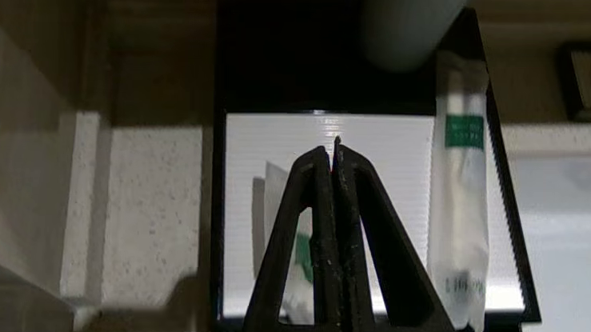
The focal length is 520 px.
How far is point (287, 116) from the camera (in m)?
0.38
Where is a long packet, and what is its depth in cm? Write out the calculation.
Pixel: (459, 217)
Edge pixels: (430, 194), (486, 196)
Apparent size = sqrt((486 - 430)**2 + (196 - 194)**2) = 56 px
Real size ~ 3.9 cm
Depth = focal length * real size / apparent size = 520 * 3.9 / 56 = 36.2 cm
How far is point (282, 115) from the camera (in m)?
0.38
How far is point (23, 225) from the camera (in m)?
0.28
